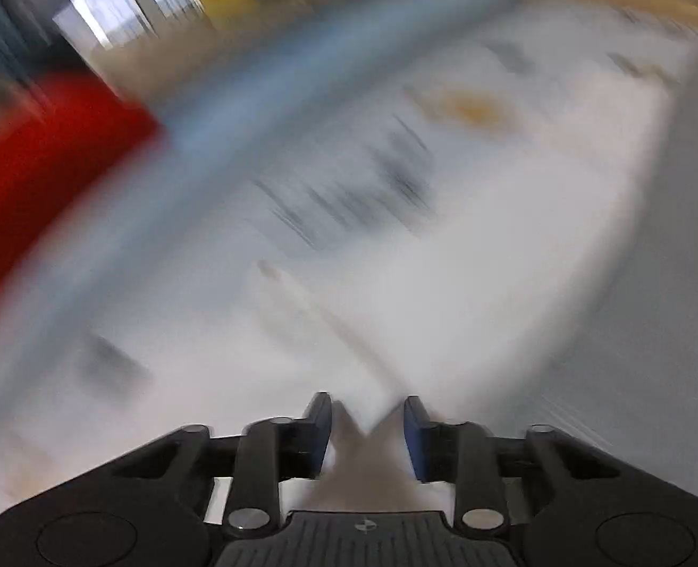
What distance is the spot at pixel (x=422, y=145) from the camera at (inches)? approx. 16.4 in
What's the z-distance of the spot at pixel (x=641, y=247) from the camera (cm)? approx. 23.7 cm
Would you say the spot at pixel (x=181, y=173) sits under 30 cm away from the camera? nope
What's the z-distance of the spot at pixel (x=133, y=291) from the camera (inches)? approx. 18.2 in
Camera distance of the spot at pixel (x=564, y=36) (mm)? approx. 517 mm
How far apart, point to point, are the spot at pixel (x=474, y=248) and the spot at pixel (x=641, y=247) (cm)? approx. 13.4 cm
